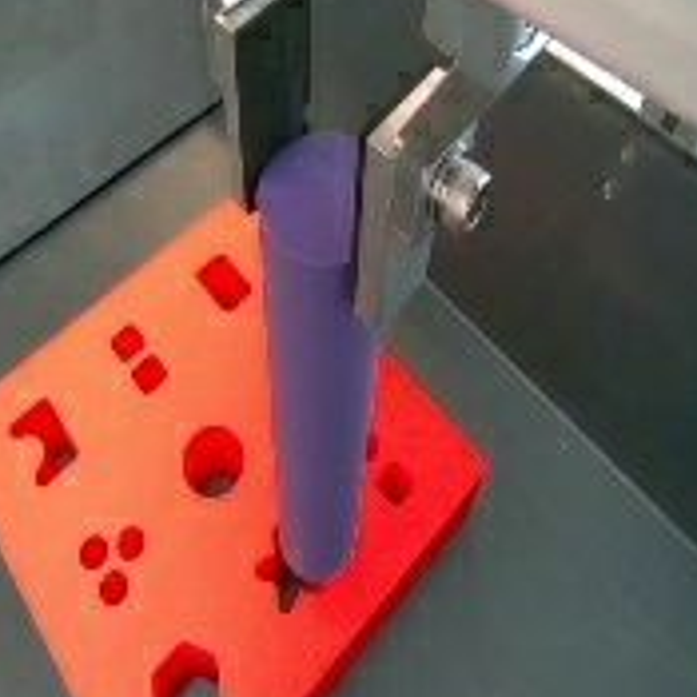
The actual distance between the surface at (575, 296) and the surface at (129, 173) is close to 352 millimeters.
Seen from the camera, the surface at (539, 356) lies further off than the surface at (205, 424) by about 80 millimeters.
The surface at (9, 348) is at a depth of 423 millimeters.
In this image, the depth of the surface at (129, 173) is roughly 508 millimeters.
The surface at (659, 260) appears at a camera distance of 362 millimeters.
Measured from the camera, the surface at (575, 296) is 405 millimeters away.
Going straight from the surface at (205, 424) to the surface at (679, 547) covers 297 millimeters.
